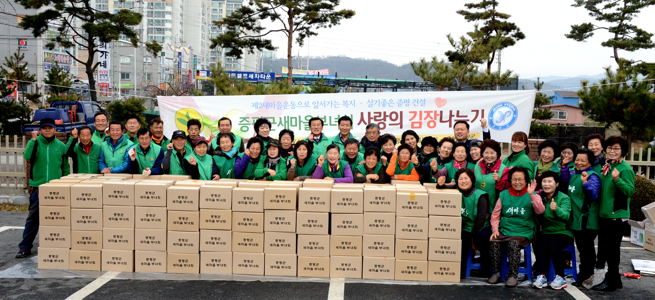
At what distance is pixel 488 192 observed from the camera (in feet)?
15.1

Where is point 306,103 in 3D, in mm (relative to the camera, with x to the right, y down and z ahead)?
(-348, -792, 7461)

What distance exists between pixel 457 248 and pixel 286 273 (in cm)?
171

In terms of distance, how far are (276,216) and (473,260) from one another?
2245 millimetres

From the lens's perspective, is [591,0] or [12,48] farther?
[12,48]

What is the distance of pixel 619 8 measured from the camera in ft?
59.5

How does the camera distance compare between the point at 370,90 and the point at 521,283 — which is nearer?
the point at 521,283

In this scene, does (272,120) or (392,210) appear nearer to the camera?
(392,210)

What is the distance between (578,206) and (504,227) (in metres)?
0.76

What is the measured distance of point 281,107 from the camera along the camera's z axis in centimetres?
751

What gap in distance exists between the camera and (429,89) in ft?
122

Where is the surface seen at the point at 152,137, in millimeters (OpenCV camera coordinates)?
(-2380, -170, 6000)

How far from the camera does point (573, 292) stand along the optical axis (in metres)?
4.25

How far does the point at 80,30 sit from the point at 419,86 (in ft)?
184

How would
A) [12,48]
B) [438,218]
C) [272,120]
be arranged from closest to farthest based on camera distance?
[438,218] < [272,120] < [12,48]

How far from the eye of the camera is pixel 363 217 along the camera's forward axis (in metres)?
4.31

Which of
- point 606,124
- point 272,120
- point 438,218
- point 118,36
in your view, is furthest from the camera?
point 118,36

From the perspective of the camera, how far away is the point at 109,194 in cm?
446

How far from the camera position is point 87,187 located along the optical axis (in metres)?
4.46

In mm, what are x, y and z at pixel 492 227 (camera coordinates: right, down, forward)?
(1654, 779, 4410)

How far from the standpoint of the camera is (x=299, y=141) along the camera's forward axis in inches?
203

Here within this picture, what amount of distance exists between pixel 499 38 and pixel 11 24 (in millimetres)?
43641

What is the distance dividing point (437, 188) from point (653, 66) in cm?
1340
